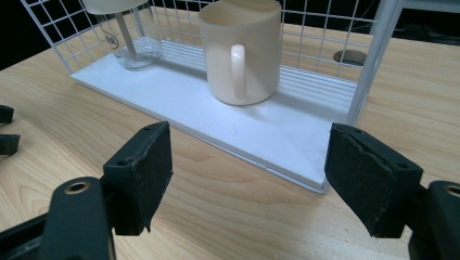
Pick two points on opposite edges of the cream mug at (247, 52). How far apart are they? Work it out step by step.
Real span ≈ 7.5 cm
Opposite edges: (204, 52), (279, 52)
Span in the image = 279 - 204 = 75 px
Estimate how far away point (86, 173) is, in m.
0.24
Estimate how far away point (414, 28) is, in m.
1.67
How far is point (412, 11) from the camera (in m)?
1.67
